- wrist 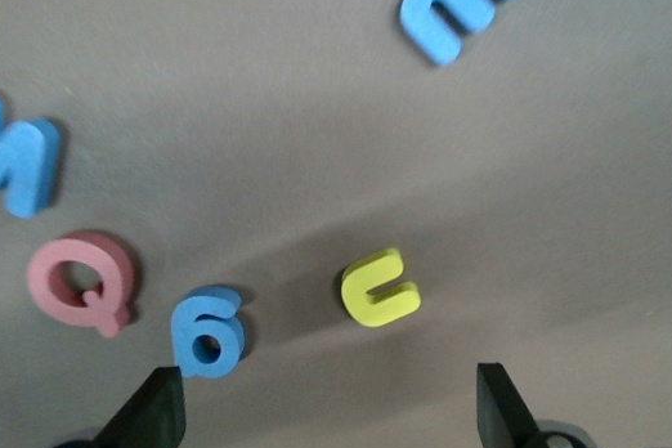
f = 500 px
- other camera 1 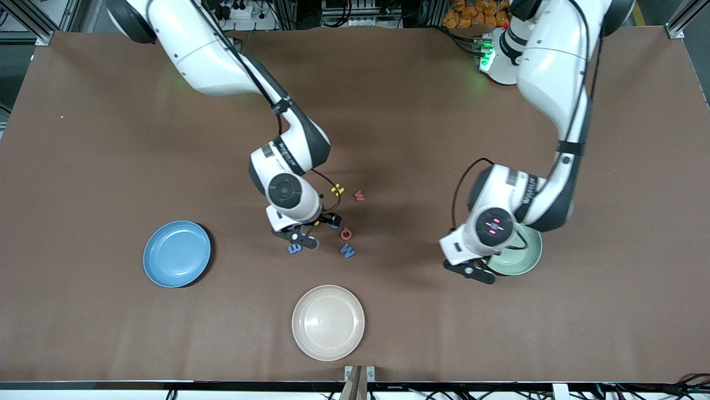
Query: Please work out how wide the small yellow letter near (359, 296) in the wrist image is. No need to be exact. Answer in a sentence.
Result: That'd be about 2 cm.
